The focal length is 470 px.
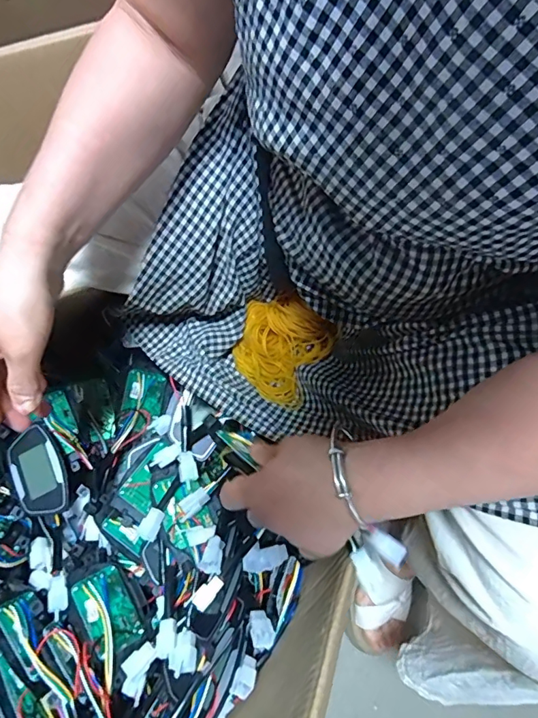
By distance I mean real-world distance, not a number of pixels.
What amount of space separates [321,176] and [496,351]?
7.80 inches

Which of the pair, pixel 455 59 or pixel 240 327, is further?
pixel 240 327

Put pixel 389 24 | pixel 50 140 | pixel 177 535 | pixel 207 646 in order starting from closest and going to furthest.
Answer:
pixel 389 24 < pixel 50 140 < pixel 207 646 < pixel 177 535

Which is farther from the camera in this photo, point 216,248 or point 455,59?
point 216,248

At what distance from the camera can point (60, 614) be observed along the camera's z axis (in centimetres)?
47.0

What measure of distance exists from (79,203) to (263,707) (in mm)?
430

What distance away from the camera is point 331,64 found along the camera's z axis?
0.795ft

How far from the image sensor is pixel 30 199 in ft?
1.078

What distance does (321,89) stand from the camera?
252mm

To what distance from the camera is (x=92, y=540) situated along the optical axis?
534 millimetres

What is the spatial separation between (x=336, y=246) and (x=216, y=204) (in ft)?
0.518

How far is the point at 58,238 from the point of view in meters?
0.336

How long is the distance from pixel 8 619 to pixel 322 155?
0.489 meters

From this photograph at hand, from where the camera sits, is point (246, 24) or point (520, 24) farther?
point (246, 24)

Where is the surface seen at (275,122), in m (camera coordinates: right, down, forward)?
(0.004, -0.148, 0.294)

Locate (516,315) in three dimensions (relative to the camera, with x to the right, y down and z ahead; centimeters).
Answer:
(19.8, -3.5, 37.5)

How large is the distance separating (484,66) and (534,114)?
0.098ft

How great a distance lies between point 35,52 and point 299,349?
1.353 feet

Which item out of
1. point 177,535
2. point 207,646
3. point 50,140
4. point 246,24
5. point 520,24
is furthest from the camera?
point 177,535

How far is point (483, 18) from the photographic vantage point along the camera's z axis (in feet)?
0.626

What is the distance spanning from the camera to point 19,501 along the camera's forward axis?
529 mm

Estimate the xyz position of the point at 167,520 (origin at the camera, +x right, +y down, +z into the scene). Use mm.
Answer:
(-107, 172, 497)

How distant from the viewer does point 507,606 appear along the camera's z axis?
1.003 ft
